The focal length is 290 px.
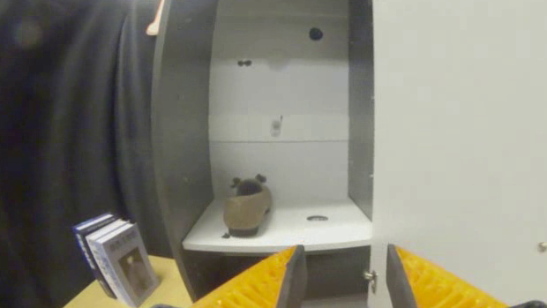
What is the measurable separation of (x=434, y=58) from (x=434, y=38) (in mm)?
27

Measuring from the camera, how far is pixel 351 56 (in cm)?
64.1

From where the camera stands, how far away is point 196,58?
22.46 inches

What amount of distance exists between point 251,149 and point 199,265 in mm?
336

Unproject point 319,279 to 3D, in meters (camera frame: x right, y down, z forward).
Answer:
(0.091, 0.345, 0.629)

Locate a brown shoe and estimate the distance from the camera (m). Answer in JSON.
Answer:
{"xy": [246, 206], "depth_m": 0.490}

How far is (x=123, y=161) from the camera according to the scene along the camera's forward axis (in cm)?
106.9

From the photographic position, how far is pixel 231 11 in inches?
26.17

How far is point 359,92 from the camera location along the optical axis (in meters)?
0.577

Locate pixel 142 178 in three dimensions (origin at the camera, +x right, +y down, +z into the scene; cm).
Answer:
(-53.2, 11.8, 107.5)

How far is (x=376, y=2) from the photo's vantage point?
395 millimetres

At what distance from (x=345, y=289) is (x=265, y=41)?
70.1cm

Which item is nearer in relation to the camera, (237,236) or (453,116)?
(453,116)

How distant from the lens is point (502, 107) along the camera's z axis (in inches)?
6.75

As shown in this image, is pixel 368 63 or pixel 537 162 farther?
pixel 368 63

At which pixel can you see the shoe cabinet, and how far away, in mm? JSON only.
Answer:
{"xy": [188, 95], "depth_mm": 546}

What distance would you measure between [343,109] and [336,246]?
0.389m

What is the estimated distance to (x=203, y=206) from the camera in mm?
618

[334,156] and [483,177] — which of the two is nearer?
[483,177]
